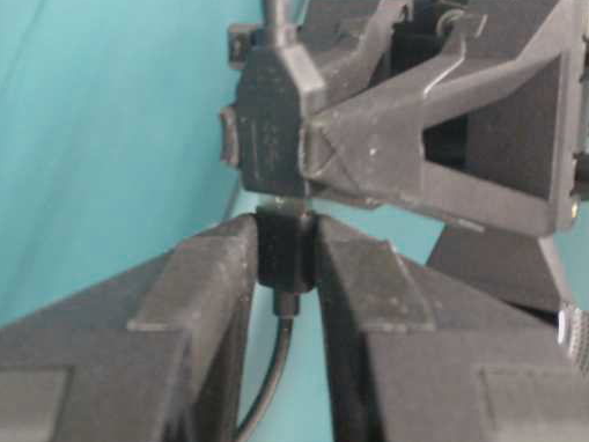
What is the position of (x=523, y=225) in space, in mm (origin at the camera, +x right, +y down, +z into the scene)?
(70, 1, 230)

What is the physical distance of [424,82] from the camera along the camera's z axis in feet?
0.664

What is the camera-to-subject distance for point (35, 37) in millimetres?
286

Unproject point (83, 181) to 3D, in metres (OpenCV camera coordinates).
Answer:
(-0.099, -0.019, 0.354)

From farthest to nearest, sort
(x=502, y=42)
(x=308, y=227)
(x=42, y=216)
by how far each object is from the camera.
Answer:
1. (x=42, y=216)
2. (x=502, y=42)
3. (x=308, y=227)

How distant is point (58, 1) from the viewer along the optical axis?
0.287m

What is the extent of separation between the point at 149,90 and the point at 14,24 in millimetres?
96

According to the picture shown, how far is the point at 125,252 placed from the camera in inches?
16.26

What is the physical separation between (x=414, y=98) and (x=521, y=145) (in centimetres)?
6.6

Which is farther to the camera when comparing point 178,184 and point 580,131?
point 178,184

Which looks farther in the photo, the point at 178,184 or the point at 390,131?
the point at 178,184

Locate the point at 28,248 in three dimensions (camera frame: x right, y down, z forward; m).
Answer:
(-0.122, 0.012, 0.343)

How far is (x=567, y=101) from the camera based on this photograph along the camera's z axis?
0.763 feet

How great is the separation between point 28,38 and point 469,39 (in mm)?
163

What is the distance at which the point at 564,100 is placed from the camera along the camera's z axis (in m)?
0.232

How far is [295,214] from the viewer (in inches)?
6.28

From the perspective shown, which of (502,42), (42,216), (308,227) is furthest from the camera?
(42,216)

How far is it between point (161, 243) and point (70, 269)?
2.87 inches

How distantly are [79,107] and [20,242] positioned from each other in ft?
0.219

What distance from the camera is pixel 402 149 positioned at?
0.628 feet

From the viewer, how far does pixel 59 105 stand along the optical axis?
0.316 meters

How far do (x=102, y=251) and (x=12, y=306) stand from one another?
0.188 feet
